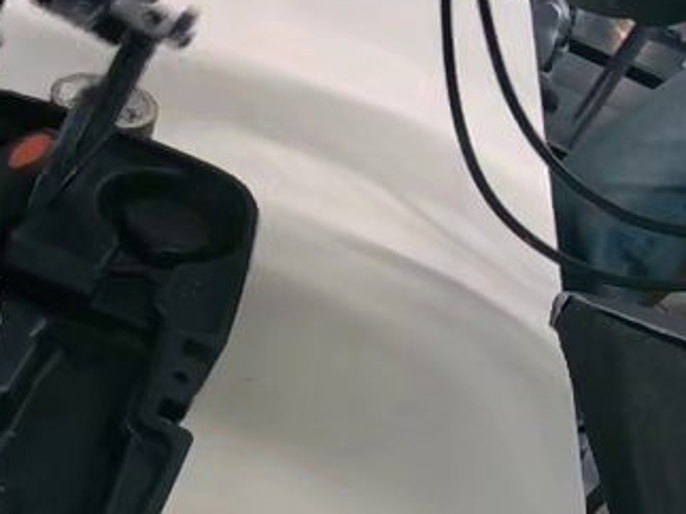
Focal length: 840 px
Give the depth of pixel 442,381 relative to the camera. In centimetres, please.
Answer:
about 31.6 cm
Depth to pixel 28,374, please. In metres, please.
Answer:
about 0.225 m
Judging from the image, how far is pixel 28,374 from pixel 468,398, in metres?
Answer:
about 0.161 m
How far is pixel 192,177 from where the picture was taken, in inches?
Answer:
about 12.3 in
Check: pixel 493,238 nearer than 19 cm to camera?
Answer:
no
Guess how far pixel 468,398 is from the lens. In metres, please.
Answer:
about 0.315 m
